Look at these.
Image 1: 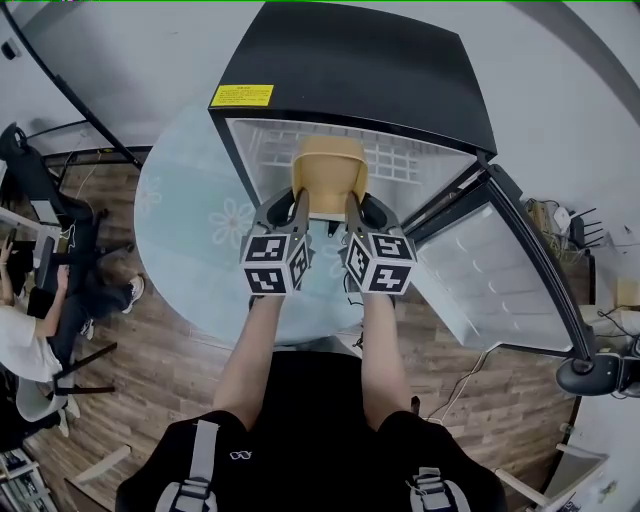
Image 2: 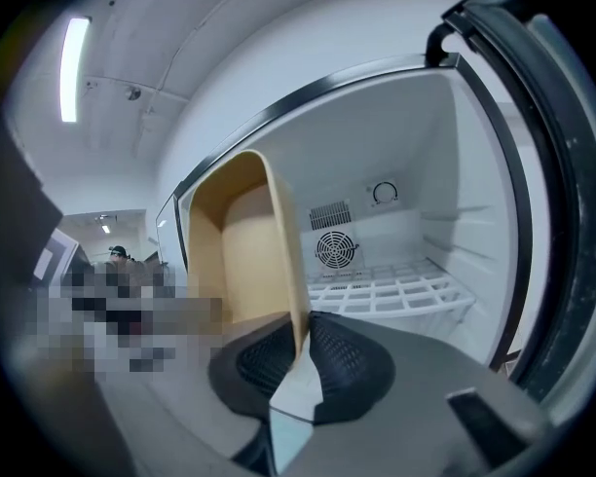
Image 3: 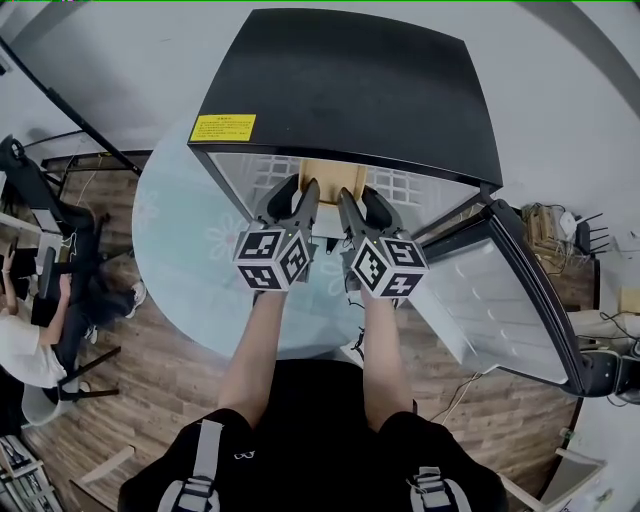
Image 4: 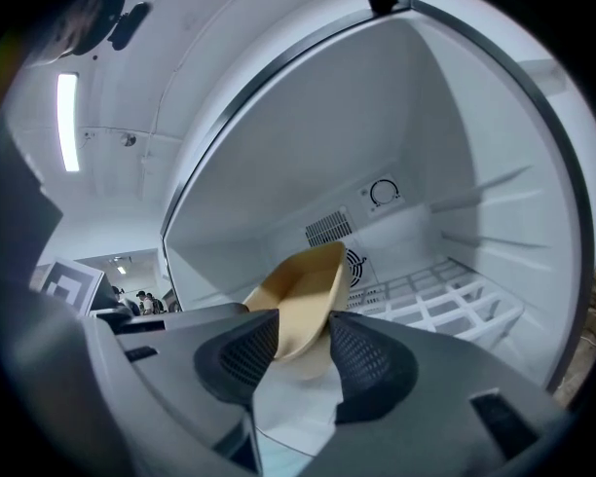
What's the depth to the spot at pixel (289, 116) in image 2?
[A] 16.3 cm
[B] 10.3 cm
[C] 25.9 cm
[B] 10.3 cm
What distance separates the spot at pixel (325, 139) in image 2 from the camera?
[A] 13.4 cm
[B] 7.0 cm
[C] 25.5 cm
[A] 13.4 cm
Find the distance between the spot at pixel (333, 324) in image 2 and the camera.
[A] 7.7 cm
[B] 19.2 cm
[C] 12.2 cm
[A] 7.7 cm
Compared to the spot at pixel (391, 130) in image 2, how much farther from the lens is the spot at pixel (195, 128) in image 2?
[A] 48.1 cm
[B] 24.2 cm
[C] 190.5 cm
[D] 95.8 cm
[D] 95.8 cm
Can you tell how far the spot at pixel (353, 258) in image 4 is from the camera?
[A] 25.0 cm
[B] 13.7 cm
[A] 25.0 cm
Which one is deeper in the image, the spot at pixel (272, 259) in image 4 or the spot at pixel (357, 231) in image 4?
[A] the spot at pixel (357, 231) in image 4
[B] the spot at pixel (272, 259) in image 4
[B] the spot at pixel (272, 259) in image 4
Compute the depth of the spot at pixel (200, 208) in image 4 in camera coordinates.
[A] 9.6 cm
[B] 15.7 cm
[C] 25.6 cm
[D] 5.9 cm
[B] 15.7 cm
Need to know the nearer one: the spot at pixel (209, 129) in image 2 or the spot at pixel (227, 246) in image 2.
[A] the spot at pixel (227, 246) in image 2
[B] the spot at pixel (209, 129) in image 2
[A] the spot at pixel (227, 246) in image 2
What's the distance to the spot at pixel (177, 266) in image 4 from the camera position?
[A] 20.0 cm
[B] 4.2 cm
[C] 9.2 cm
[A] 20.0 cm
